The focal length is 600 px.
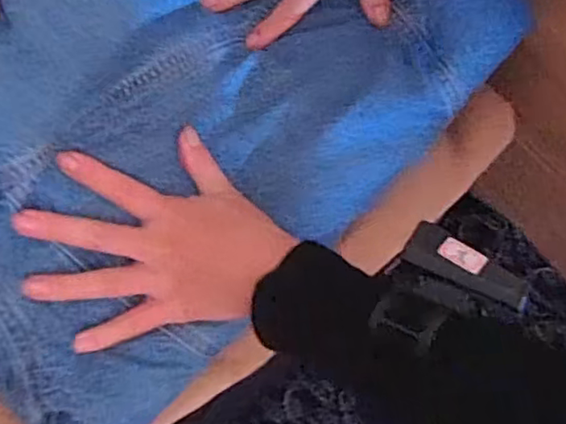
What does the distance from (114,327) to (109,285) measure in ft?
0.095

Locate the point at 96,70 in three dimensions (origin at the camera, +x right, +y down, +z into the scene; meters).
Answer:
(-0.121, -0.092, 0.381)

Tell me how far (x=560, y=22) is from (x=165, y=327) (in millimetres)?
393

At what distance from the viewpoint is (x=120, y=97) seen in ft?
1.314

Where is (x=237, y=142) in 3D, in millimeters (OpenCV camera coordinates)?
(-34, -52, 441)

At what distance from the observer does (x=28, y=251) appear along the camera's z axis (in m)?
0.390

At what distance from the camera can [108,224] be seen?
1.336ft

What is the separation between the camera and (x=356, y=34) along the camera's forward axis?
0.473 metres

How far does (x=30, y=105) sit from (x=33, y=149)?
0.087ft

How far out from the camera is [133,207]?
0.414 m

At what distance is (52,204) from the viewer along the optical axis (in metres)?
0.398

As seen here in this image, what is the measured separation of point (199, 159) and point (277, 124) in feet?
0.207

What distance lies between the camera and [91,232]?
0.401 meters

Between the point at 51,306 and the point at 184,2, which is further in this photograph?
the point at 184,2

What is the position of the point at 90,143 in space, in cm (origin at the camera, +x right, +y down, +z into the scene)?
(-12.9, -4.7, 39.9)

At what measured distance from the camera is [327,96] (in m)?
0.447

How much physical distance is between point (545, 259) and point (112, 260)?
1.864ft

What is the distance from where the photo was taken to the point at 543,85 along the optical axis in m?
0.555

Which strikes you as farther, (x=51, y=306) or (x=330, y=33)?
(x=330, y=33)

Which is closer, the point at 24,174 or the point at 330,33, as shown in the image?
the point at 24,174

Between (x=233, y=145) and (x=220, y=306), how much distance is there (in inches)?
4.57
